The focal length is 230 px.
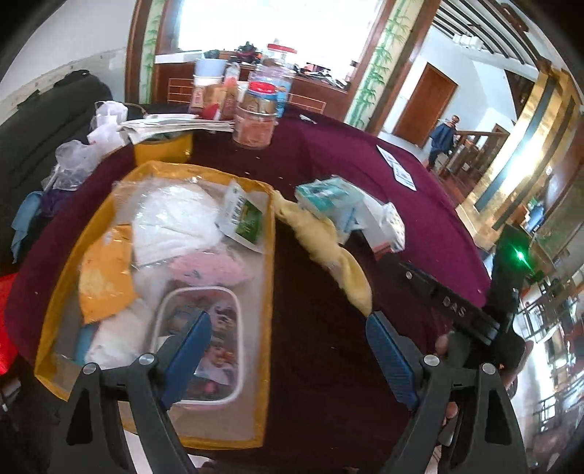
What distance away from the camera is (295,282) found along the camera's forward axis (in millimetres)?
246

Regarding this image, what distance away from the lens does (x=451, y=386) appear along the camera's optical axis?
0.051 m

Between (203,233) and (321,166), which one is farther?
(321,166)

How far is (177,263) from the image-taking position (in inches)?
6.24

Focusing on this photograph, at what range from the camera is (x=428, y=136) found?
143.86 inches

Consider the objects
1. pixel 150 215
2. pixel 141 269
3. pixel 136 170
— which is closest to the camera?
pixel 141 269

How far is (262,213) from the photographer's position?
0.279 m

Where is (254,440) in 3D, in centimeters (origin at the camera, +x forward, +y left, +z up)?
(11.2, 2.3, -13.0)

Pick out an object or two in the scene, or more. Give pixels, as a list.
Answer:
- yellow-trimmed clear bag (268, 255)

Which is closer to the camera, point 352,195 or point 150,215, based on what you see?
point 150,215

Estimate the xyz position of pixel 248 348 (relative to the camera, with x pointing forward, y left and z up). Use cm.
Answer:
(17.2, 3.3, -8.1)

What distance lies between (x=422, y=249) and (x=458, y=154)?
3476 mm

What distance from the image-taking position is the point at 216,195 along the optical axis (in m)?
0.268

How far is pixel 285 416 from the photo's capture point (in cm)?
15.5

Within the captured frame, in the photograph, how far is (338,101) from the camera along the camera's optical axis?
41.77 inches

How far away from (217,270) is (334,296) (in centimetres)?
13.8

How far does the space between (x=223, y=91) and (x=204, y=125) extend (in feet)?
0.388

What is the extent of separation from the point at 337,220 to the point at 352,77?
48.11 inches
